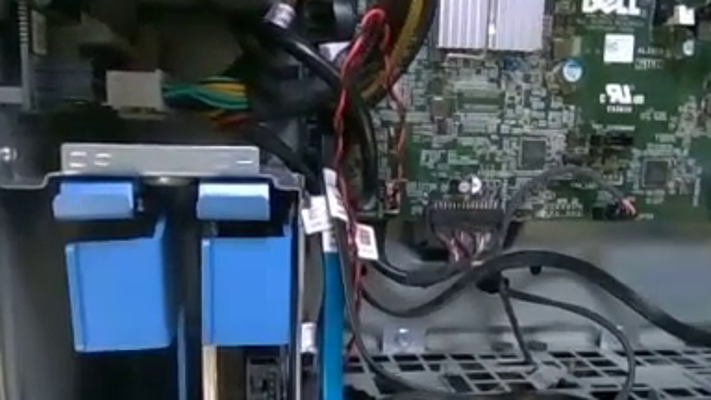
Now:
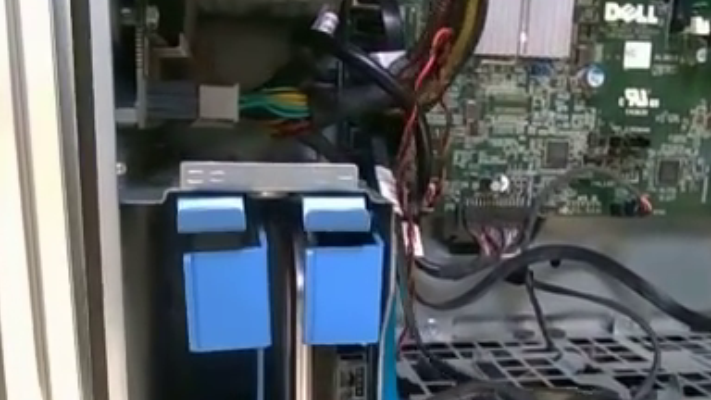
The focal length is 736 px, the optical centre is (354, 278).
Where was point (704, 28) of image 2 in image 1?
[688, 18]
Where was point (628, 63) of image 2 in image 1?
[609, 57]
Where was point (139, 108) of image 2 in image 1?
[25, 87]
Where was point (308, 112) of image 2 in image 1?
[247, 103]
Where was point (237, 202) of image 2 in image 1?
[126, 188]
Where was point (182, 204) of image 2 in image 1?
[64, 189]
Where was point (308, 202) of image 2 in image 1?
[204, 188]
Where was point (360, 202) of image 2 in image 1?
[262, 189]
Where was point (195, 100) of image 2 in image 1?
[97, 83]
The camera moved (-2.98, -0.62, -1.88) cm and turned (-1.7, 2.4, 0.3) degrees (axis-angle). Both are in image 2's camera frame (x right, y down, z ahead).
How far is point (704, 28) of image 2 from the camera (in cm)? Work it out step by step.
In image 1: (688, 18)
Lens distortion: small
Corrected for the turn = (688, 18) rotated by (1.7, -2.4, -0.3) degrees = (653, -4)
Disparity in x = 653 - 704 = -51 px
Pixels from centre = 653 - 354 = 299 px
Depth = (focal length · move right - pixels from centre · move ahead) / disparity = (736 · (-2.98) - 299 · (-1.88)) / (-51) = (-2193.28 - (-562.12)) / (-51) = -1631.16 / (-51) = 32.0 cm
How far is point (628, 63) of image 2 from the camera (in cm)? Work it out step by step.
In image 1: (609, 57)
Lens distortion: small
Corrected for the turn = (609, 57) rotated by (1.7, -2.4, -0.3) degrees = (576, 35)
Disparity in x = 576 - 628 = -52 px
Pixels from centre = 576 - 354 = 222 px
Depth = (focal length · move right - pixels from centre · move ahead) / disparity = (736 · (-2.98) - 222 · (-1.88)) / (-52) = (-2193.28 - (-417.36)) / (-52) = -1775.92 / (-52) = 34.2 cm
